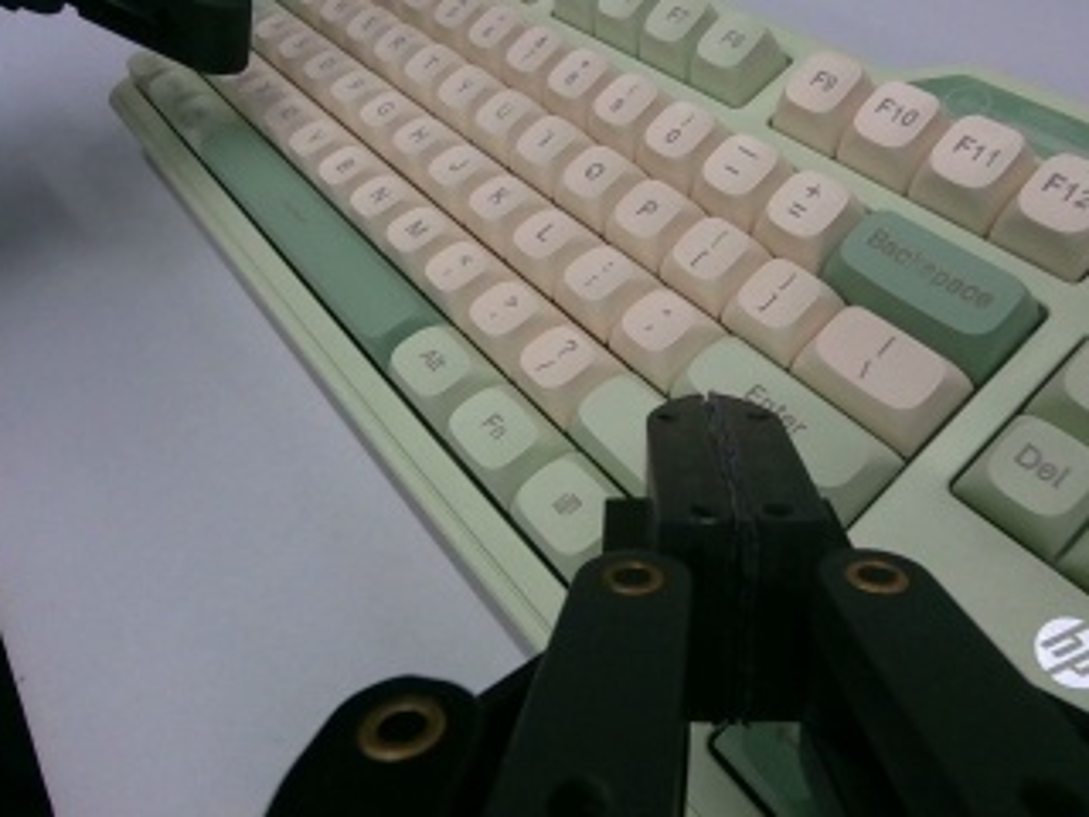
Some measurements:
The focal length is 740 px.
Question: Which side is the Enter key at pixel (900, 274) on compared to the keyboard at pixel (570, 212) in the image, right or left?
Answer: Right.

Question: Is the Enter key at pixel (900, 274) too wide for a parallel gripper with a 0.7 centimetres stroke? Write 1 for yes and 0 for no.
Answer: 1

